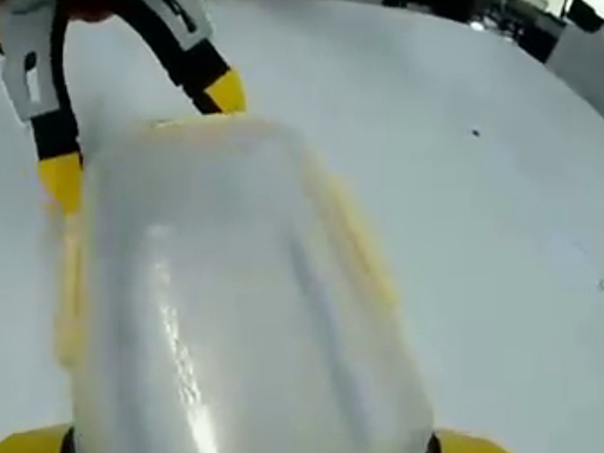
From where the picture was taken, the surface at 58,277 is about 0.190 m away.
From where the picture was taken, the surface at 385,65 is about 0.472 m away.
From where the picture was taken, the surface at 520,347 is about 0.213 m away.
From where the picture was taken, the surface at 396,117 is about 0.373 m away.
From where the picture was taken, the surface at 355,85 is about 0.408 m away.
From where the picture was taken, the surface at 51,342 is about 0.163 m away.
